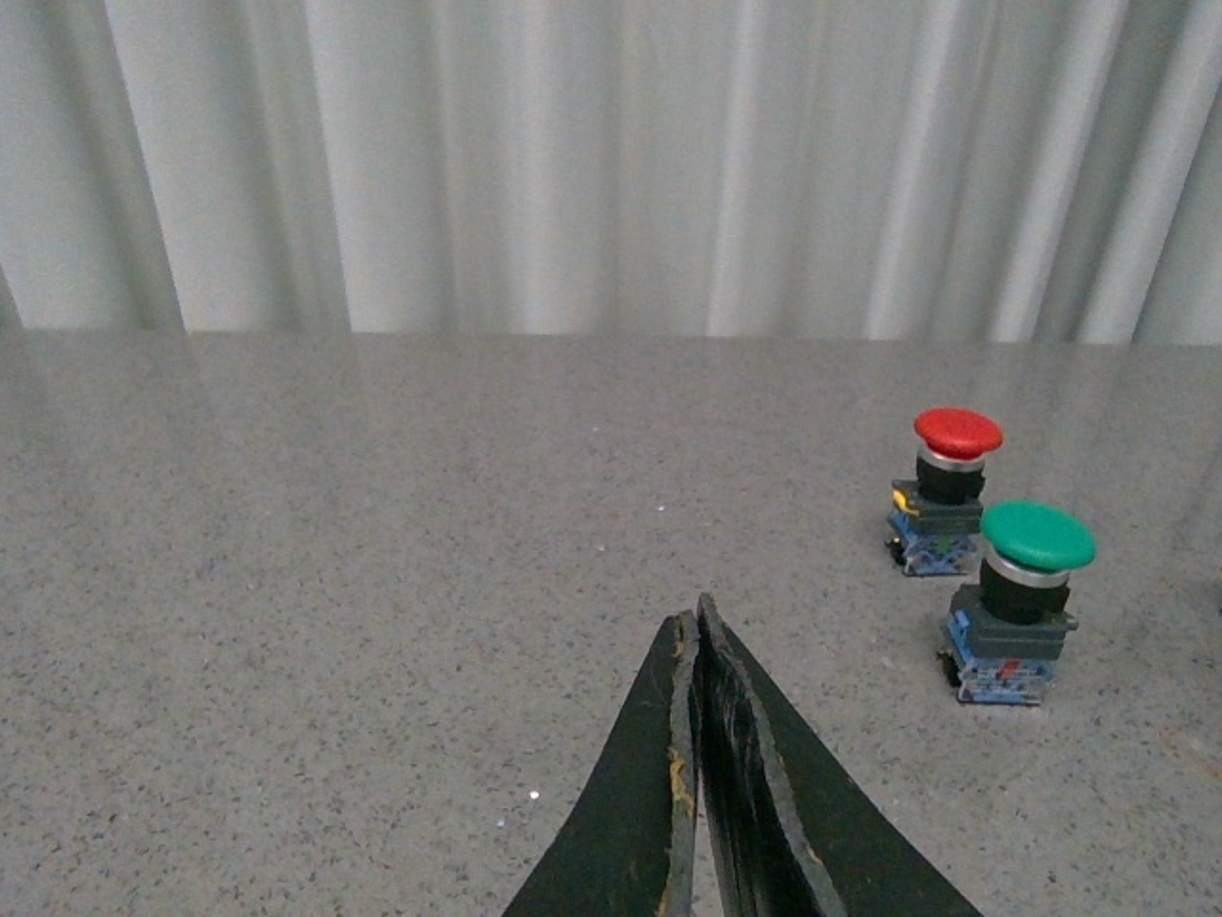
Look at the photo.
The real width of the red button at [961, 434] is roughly 3.7 cm.
